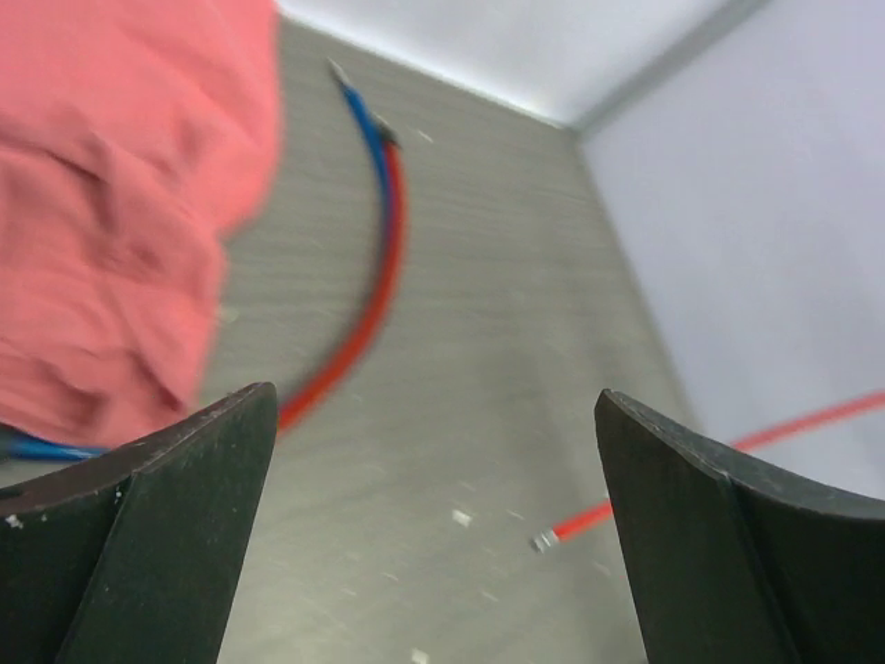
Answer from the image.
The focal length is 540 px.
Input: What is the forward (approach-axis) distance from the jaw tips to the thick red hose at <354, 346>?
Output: 18.4 cm
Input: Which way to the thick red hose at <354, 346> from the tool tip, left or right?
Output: left
